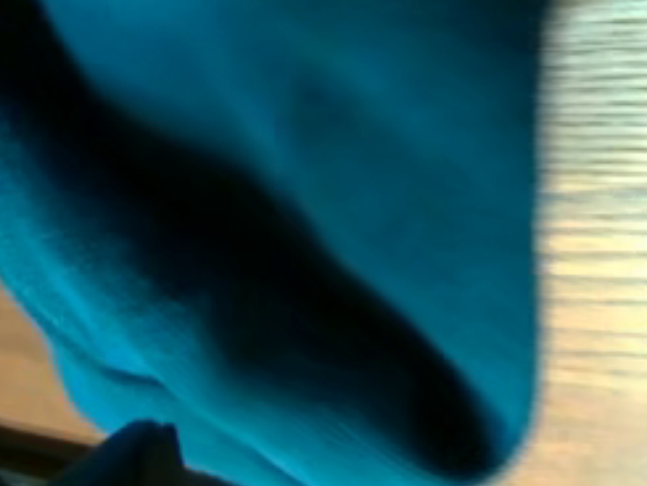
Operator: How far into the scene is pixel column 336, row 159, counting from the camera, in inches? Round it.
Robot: About 6 inches.
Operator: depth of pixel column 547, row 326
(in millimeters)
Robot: That's 199 millimeters.
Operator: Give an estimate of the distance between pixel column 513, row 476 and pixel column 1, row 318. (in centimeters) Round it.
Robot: That's roughly 19 centimeters.
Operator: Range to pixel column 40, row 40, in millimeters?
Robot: 161 millimeters from the camera.
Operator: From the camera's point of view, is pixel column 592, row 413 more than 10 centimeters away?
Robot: Yes.
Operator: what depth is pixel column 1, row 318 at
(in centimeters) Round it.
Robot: 33 centimeters from the camera.
